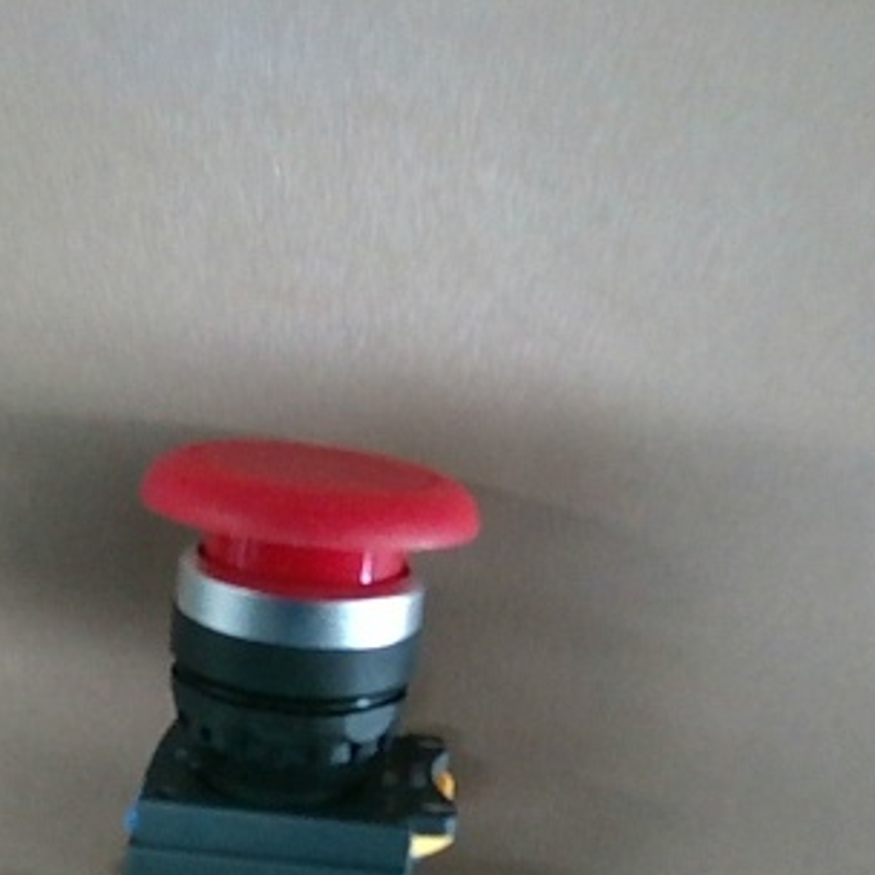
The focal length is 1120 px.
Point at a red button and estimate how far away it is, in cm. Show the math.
Pixel: (297, 516)
Endpoints: (165, 518), (476, 518)
Apparent size = 476 - 165 = 311 px
Actual size ≈ 3.6 cm
Distance from the camera = focal length * actual size / apparent size = 1120 * 3.6 / 311 = 13.0 cm
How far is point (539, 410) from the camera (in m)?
0.15
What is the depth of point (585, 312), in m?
0.15
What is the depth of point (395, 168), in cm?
14.6
